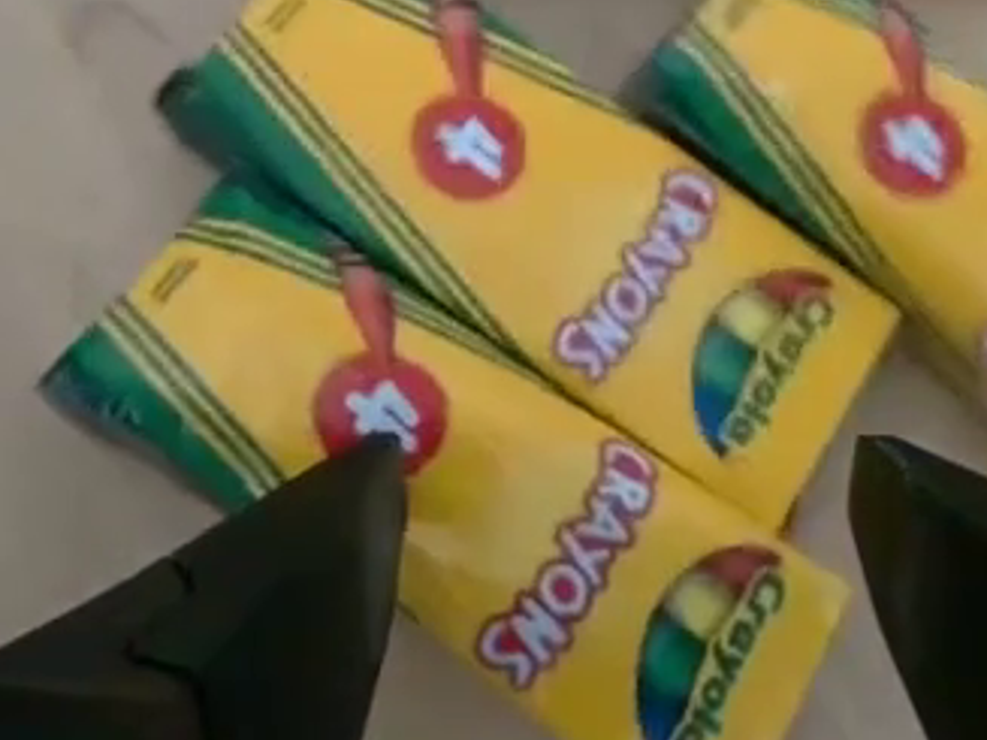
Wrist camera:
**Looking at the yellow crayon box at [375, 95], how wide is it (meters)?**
~0.037 m.

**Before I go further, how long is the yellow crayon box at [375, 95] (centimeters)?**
~9.5 cm.

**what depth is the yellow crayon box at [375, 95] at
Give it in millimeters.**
~128 mm.

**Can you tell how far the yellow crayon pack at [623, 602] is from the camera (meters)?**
~0.118 m.

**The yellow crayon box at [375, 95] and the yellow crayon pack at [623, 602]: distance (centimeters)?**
~7.2 cm.

